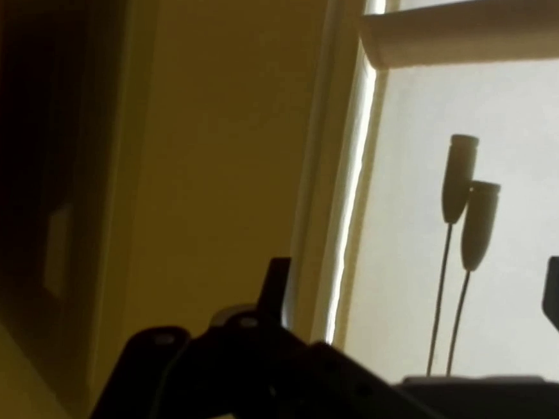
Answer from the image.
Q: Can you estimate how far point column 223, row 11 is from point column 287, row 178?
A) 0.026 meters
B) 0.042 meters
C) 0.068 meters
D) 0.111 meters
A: D
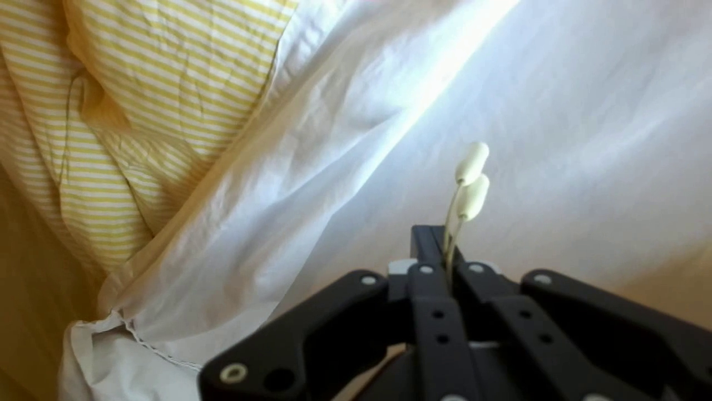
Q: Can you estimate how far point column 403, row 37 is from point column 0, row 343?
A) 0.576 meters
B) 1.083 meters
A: A
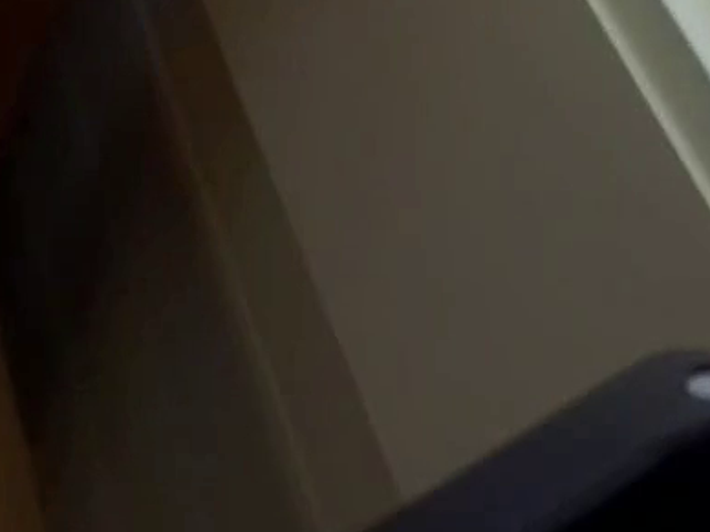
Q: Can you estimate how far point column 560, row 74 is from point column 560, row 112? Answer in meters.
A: 0.010 meters.
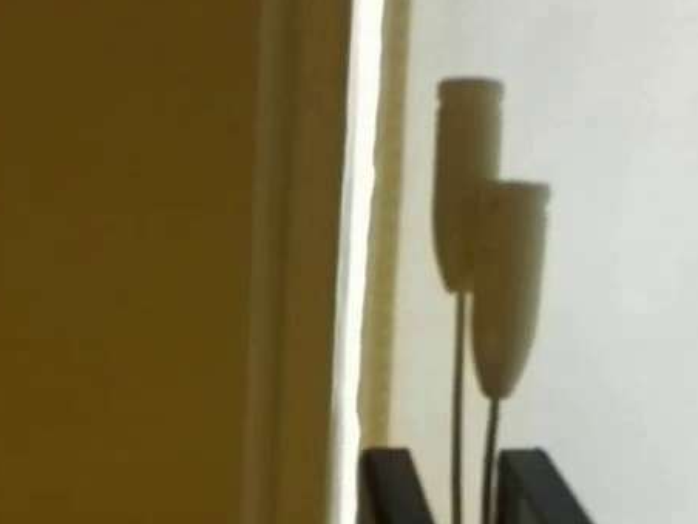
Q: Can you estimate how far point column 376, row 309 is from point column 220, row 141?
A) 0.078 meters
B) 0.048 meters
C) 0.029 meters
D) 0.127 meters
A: B
